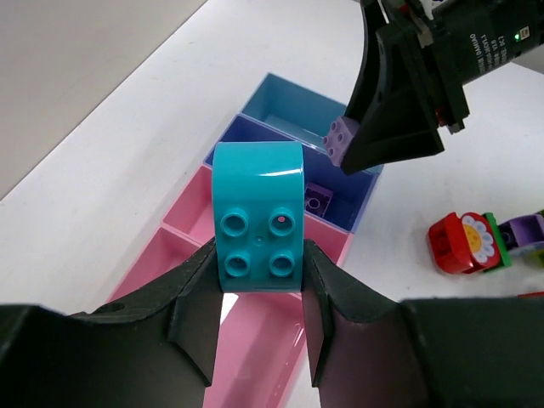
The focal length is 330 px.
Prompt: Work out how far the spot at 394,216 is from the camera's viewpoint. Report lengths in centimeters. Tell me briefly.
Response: Estimated at 40.6 centimeters.

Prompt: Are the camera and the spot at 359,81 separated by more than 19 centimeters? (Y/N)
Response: Y

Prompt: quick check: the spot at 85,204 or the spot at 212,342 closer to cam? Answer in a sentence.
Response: The nearer one is the spot at 212,342.

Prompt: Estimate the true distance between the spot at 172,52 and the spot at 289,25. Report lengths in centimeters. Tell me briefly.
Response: approx 19.5 centimeters

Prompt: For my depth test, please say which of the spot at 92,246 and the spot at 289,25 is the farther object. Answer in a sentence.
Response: That would be the spot at 289,25.

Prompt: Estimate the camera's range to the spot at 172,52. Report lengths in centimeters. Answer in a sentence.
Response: The depth is 49.8 centimeters.

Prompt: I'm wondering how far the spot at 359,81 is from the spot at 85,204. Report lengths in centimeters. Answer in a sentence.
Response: They're about 32.7 centimeters apart.

